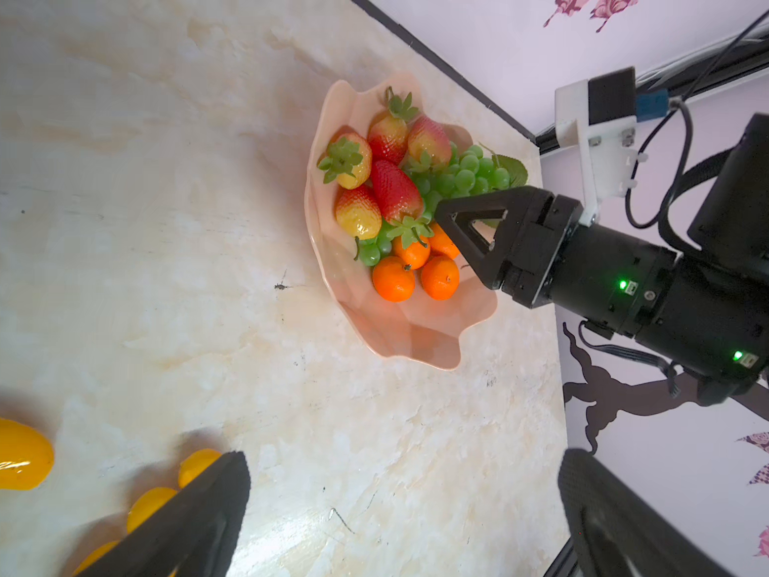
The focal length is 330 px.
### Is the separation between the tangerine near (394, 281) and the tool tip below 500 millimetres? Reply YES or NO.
YES

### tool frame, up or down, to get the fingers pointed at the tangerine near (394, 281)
down

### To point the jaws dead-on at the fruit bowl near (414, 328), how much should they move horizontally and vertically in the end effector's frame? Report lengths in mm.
right: 15 millimetres, then down: 93 millimetres

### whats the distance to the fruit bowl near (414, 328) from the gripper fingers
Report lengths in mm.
229 millimetres

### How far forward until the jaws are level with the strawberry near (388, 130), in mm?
255 millimetres

